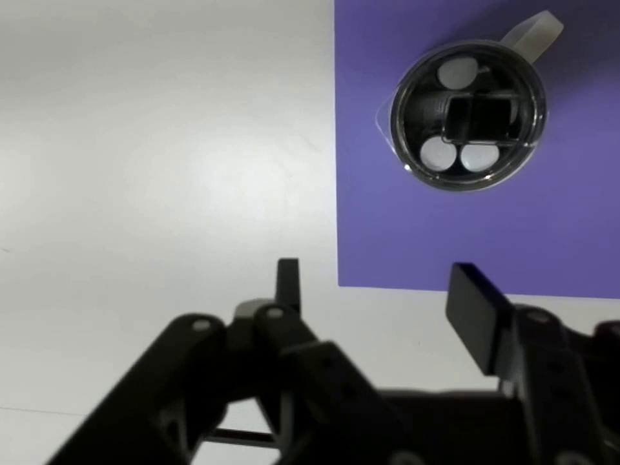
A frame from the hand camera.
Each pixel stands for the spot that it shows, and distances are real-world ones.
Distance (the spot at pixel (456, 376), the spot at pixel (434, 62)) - 0.295m
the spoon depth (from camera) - No spoon in this image
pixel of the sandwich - Sandwich not visible
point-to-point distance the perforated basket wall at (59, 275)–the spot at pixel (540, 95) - Not visible
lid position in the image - (467, 175)
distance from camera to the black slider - 0.281m
